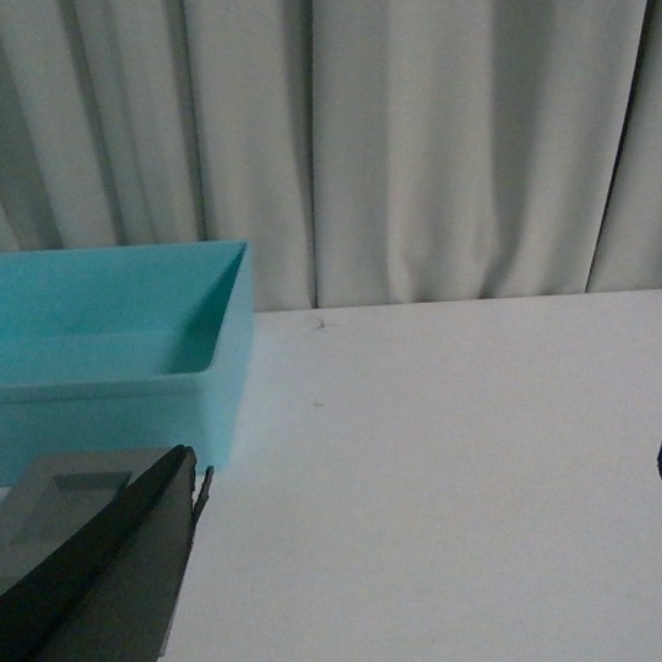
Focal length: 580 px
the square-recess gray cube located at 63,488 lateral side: left
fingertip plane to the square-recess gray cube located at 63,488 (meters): 0.181
